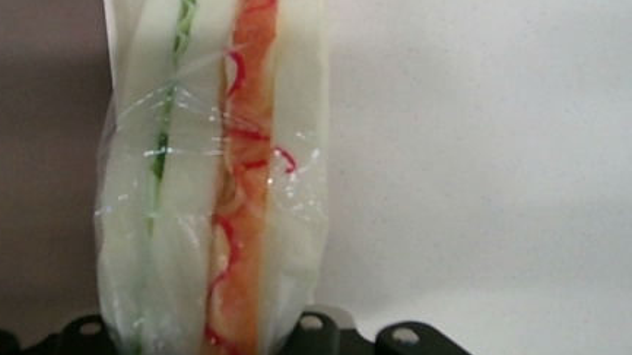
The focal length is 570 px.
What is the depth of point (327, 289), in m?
0.23
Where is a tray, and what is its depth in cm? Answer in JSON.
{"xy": [515, 31], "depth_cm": 20.2}
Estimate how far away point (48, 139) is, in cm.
22.2
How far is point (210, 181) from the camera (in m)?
0.13
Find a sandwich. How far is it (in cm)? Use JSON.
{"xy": [216, 177], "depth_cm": 12.9}
